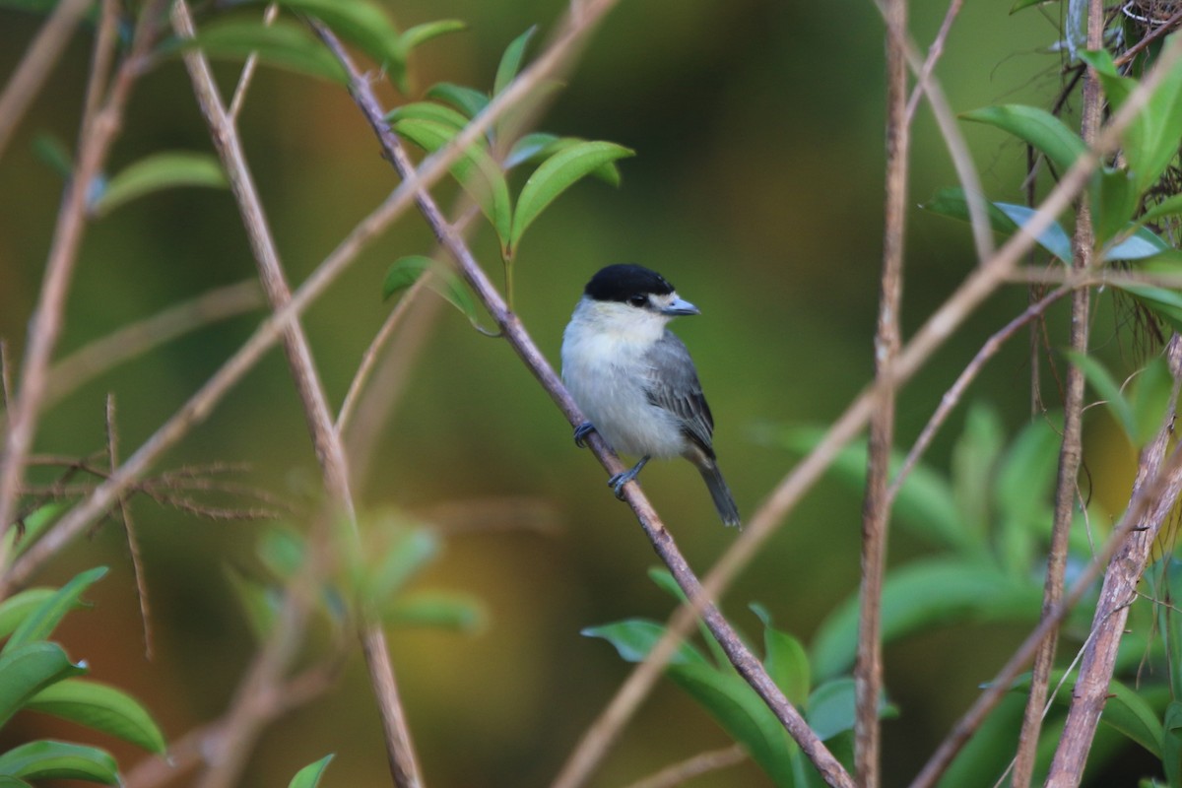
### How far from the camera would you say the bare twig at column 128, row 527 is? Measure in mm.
760mm

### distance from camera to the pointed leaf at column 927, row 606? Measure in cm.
101.8cm

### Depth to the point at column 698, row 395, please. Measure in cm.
140.8cm

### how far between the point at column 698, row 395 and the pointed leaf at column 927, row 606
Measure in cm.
42.0cm

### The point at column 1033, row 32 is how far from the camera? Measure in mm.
1306mm

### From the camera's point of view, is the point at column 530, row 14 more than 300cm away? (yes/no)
no

